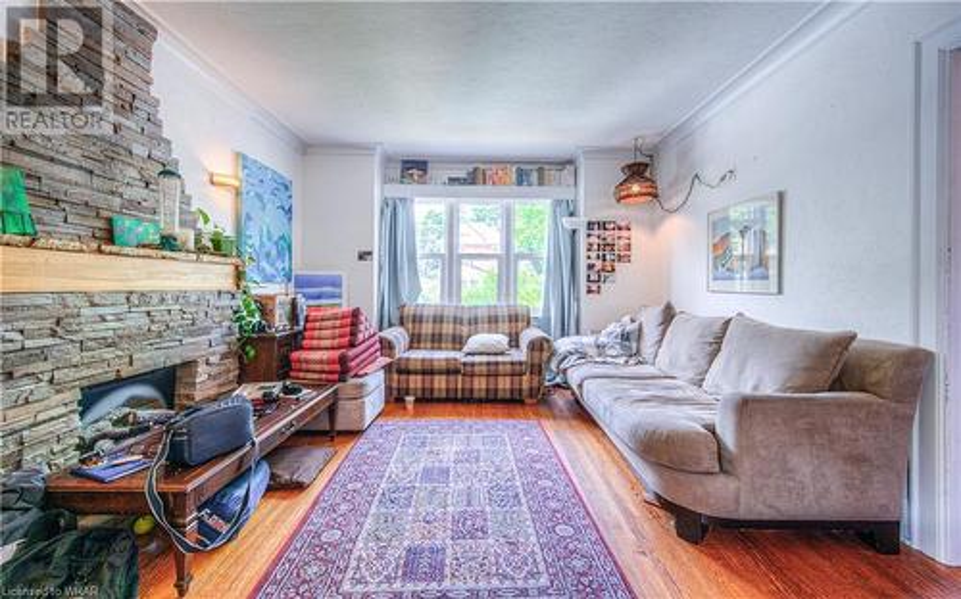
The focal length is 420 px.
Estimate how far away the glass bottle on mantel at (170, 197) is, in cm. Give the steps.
Opposite edges: (170, 168), (170, 235)
Actual size ≈ 35.6 cm
Apparent size = 235 - 168 = 67 px
Depth = focal length × actual size / apparent size = 420 × 35.6 / 67 = 223.2 cm
